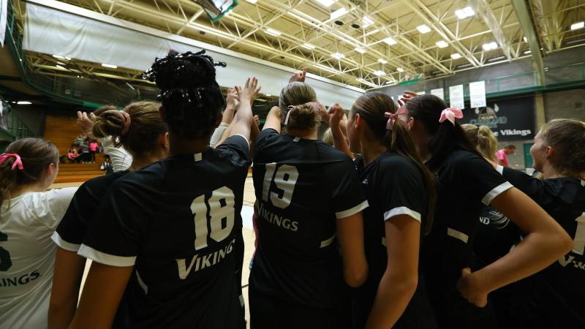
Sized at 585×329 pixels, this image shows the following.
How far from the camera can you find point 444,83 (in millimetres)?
16859

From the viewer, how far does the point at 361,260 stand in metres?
1.15

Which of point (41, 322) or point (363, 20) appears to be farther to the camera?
point (363, 20)

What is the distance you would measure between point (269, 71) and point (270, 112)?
12322mm

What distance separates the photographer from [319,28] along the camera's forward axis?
11.0 metres

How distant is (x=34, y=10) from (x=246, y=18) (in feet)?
21.8

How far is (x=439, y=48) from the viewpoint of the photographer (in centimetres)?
1465

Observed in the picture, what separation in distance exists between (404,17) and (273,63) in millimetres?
6676

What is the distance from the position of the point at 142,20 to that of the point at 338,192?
562 inches

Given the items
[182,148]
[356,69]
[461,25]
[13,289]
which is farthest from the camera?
[356,69]

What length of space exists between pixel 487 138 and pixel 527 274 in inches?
82.4

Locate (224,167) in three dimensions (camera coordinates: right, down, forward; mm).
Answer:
(-291, 11, 1039)

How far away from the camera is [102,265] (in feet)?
2.42

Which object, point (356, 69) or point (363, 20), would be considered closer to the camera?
point (363, 20)

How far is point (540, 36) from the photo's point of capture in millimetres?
11156

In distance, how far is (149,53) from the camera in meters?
9.51

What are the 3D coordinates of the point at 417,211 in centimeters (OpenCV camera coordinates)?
(53, 20, 103)

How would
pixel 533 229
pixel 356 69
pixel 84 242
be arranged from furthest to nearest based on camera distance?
pixel 356 69
pixel 533 229
pixel 84 242

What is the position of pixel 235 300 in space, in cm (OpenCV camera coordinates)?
(-27, 64, 115)

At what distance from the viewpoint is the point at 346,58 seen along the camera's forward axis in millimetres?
14336

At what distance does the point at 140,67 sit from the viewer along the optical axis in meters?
9.18

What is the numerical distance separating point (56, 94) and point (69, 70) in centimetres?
174

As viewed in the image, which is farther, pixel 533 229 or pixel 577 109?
pixel 577 109
